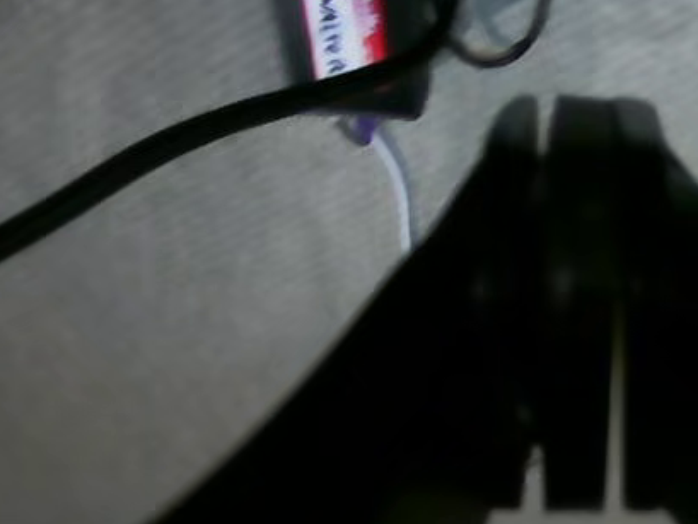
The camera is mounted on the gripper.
- Point x=60, y=282 vs point x=487, y=72, which is nearer the lens?
- Point x=487, y=72.
- Guess how far point x=374, y=176 is from the lens. Measure in cm.
- 77.7 centimeters.
- Determine whether point x=345, y=183 or point x=497, y=58 is closer to the camera.
- Point x=497, y=58.
- From this vantage point, how far off is point x=9, y=198 (cm)?
- 86.4 centimeters.
